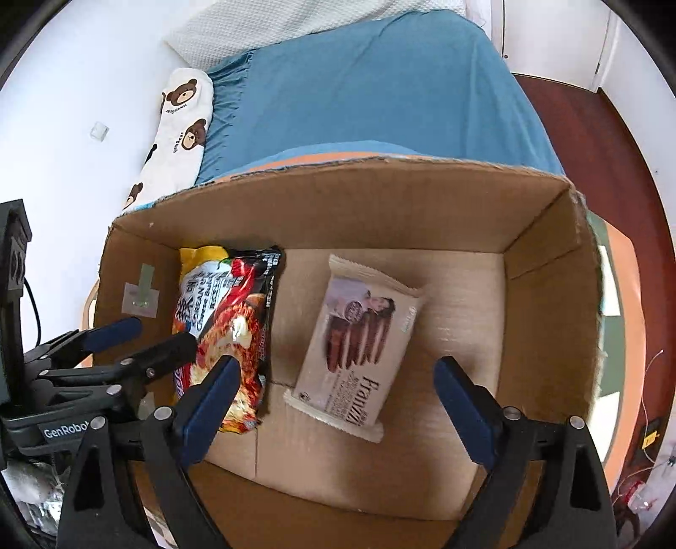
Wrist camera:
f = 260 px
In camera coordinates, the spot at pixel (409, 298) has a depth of 17.4 centimeters.
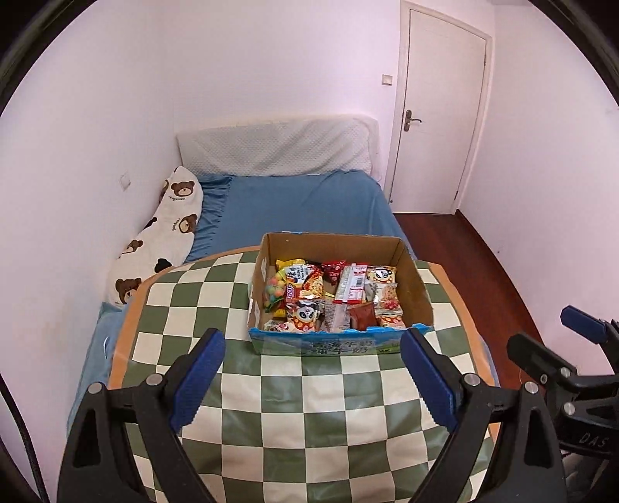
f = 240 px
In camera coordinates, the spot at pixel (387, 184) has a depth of 207.5 centimeters.
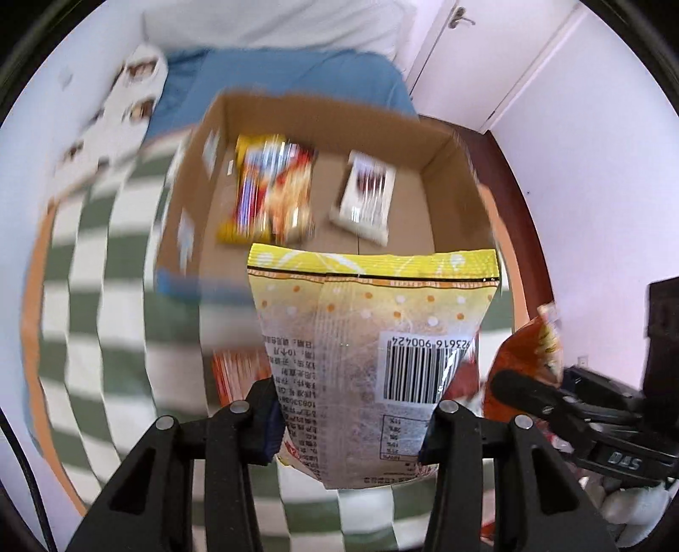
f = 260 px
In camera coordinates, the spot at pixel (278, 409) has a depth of 8.2 centimeters.
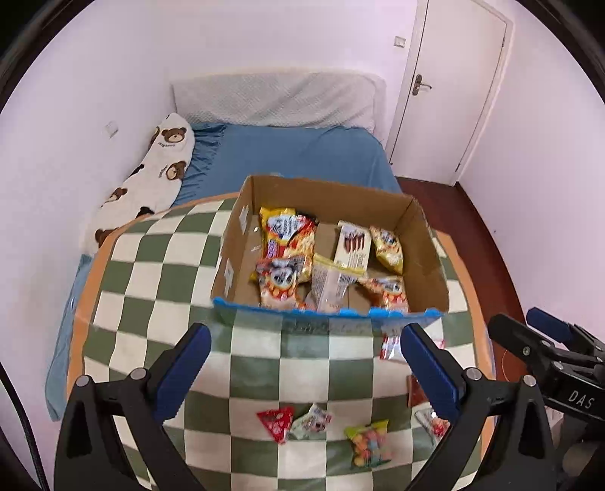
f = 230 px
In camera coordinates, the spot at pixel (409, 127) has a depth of 164.4 centimeters.
